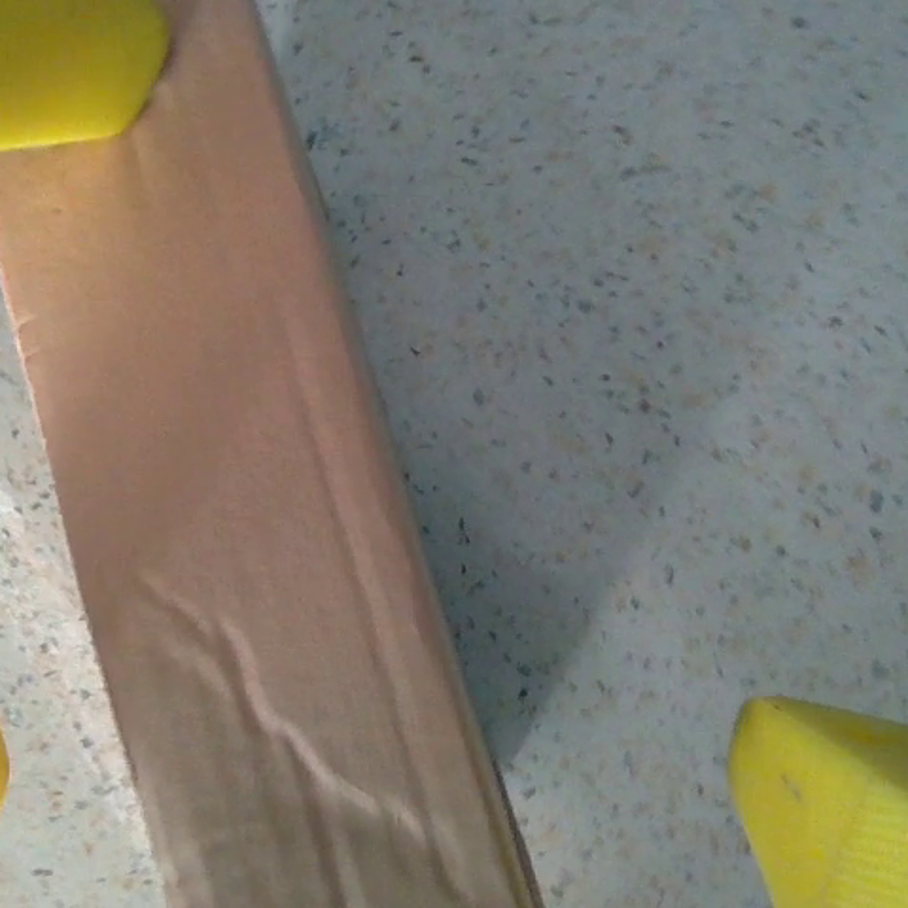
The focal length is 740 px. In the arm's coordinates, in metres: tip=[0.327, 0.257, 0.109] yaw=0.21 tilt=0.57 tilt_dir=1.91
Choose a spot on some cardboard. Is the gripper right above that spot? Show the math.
Cardboard: at (309, 765)
Where the gripper would land: (363, 736)
Gap right in the picture ≈ -0.007 m
Gap up in the picture ≈ -0.004 m
Picture right, in the arm's axes = (cos(yaw), sin(yaw)) = (cos(0.21), sin(0.21)) = (0.978, 0.208)
Picture up, in the arm's axes = (-sin(yaw), cos(yaw)) = (-0.208, 0.978)
Move = gap right · picture right + gap up · picture up = -0.007 · (0.978, 0.208) + (-0.004) · (-0.208, 0.978) = (-0.006, -0.005) m
New position = tip + move = (0.327, 0.257) + (-0.006, -0.005) = (0.321, 0.252) m
Distance to move = √((-0.006)² + (-0.005)²) = 0.008 m
Lined up (within 0.02 m)? 0.008 < 0.02, so yes
